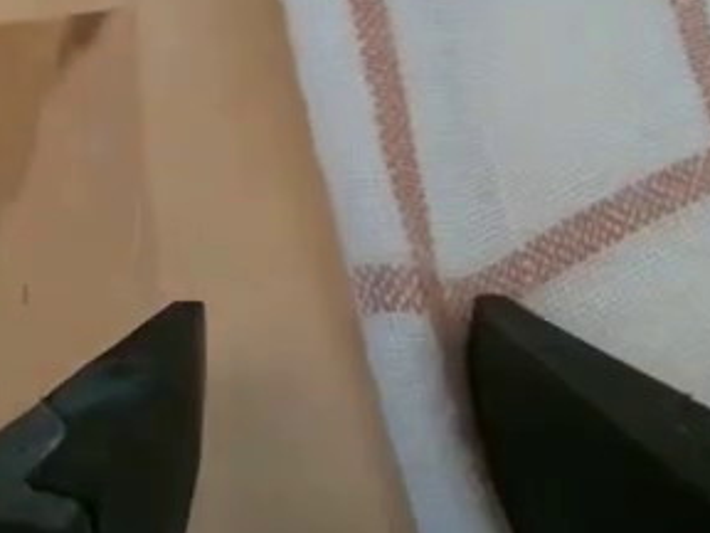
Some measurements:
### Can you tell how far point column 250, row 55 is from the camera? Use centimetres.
Looks like 13.3 centimeters.

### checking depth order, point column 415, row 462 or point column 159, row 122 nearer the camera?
Point column 415, row 462, I think.

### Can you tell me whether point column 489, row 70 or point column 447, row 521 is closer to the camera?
Point column 447, row 521.

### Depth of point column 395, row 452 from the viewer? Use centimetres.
That's 10.7 centimeters.

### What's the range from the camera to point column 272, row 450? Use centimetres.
Its depth is about 10.8 centimeters.

